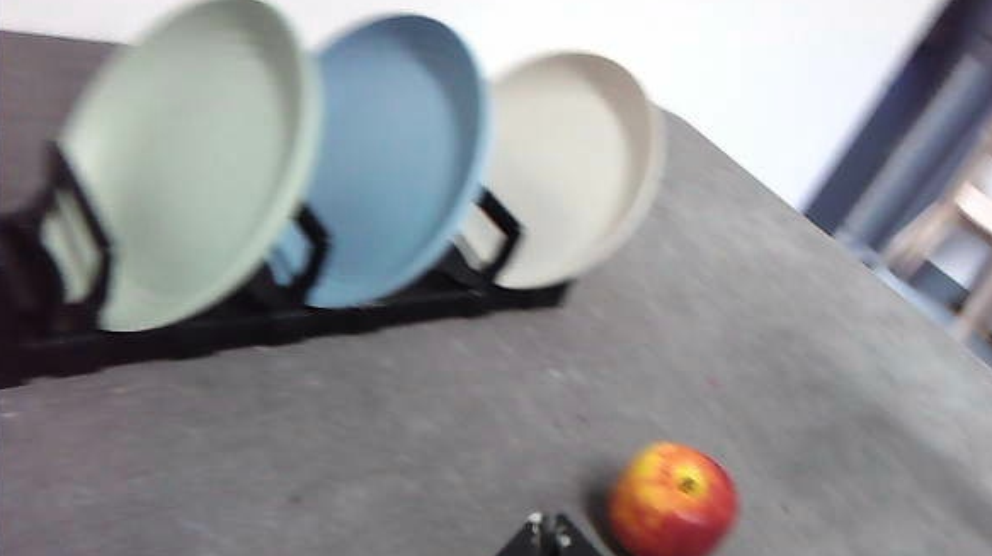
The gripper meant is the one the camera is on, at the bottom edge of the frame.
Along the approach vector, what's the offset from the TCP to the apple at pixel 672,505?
It's 0.278 m.
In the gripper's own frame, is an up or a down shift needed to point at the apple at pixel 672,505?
It's down.
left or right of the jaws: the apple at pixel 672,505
The apple at pixel 672,505? right.
